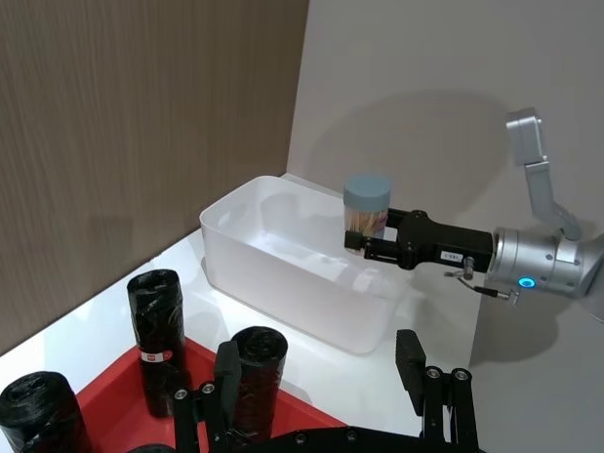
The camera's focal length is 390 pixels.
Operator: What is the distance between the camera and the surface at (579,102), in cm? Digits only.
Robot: 62.5
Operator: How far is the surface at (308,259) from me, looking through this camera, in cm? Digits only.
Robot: 67.6
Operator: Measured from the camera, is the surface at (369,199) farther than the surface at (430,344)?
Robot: No.
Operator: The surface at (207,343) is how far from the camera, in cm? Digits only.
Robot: 50.8
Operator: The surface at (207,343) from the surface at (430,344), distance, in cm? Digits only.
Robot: 31.4
